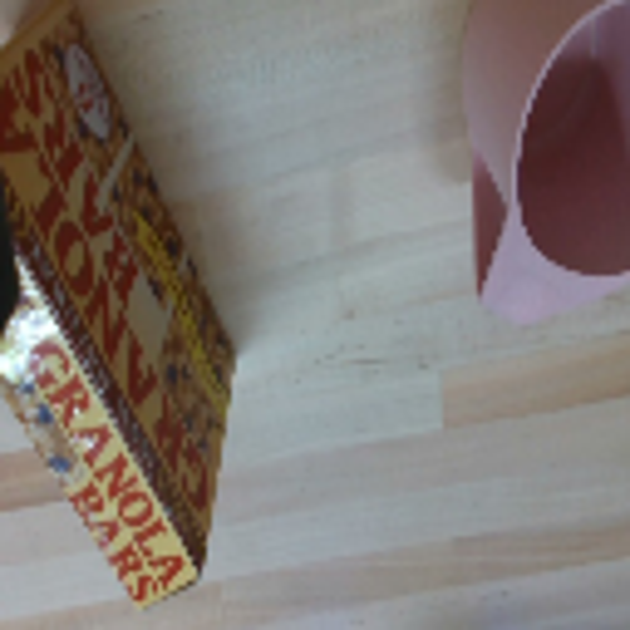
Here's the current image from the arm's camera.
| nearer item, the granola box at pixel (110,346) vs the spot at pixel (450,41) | the granola box at pixel (110,346) |
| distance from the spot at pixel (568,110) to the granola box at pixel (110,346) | 0.213 meters |
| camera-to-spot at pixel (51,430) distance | 0.207 meters |
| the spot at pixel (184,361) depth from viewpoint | 0.264 meters |
